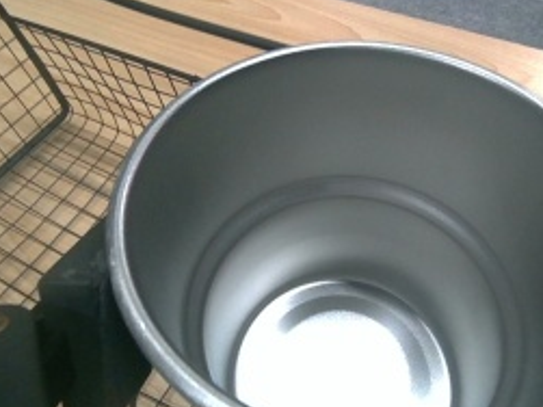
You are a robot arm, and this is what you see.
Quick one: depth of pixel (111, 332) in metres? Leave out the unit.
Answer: 0.071
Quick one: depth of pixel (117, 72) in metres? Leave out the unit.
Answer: 0.339
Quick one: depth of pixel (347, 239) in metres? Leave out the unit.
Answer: 0.121
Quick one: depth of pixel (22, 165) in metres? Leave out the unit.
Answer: 0.295
